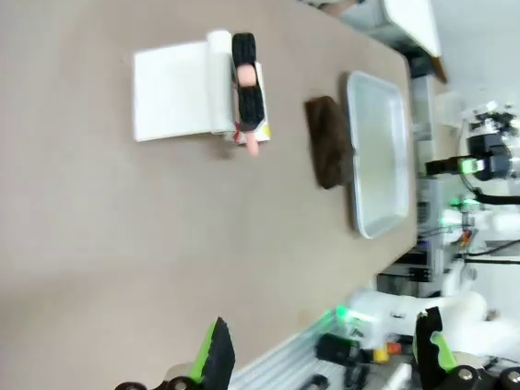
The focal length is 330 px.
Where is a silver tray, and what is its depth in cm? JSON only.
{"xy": [375, 101], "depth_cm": 77.1}
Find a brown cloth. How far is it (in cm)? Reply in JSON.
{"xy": [333, 150], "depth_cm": 57.1}
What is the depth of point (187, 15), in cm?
36.6
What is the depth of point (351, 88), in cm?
63.9
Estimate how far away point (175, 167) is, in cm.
37.3
